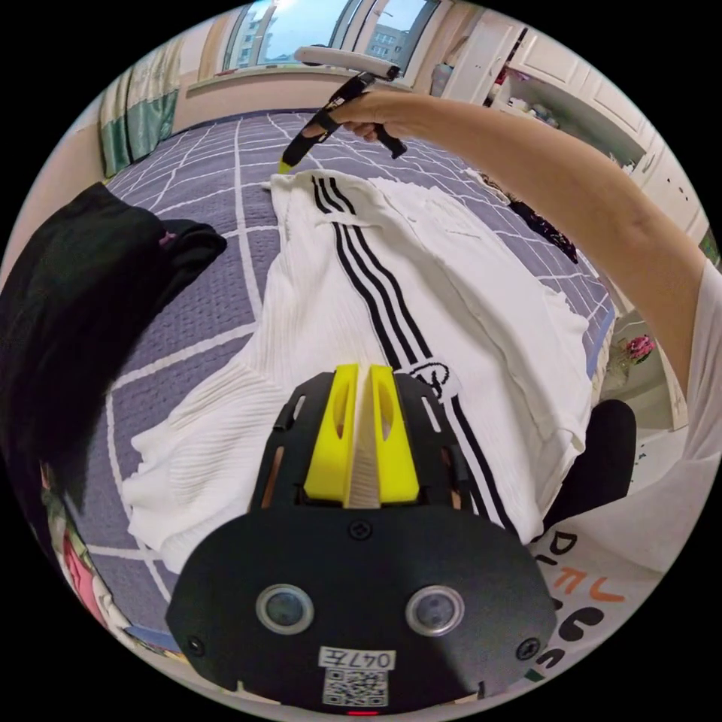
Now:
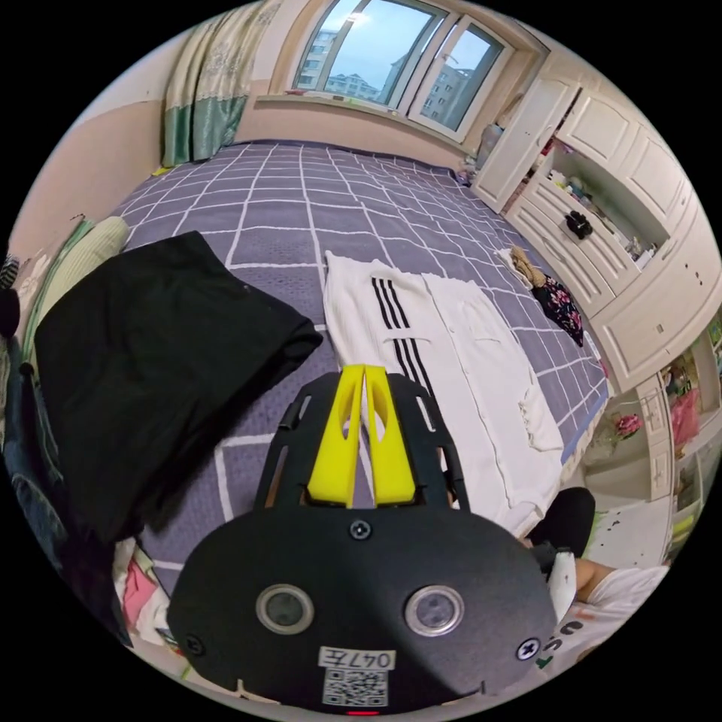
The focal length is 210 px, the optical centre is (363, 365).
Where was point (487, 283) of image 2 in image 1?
[454, 192]
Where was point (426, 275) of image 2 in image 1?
[374, 179]
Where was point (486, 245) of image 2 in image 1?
[450, 166]
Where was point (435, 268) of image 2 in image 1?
[386, 176]
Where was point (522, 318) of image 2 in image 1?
[503, 225]
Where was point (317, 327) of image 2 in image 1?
[225, 234]
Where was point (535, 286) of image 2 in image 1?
[512, 200]
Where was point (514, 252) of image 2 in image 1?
[484, 172]
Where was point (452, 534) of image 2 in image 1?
on the gripper
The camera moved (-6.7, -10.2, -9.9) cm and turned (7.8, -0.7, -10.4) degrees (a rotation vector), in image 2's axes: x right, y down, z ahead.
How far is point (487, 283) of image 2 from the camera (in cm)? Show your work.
In image 1: (454, 192)
Lens distortion: too large to triangulate
Depth ≈ 60.7 cm
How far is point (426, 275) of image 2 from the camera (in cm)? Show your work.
In image 1: (374, 179)
Lens distortion: too large to triangulate
Depth ≈ 48.8 cm
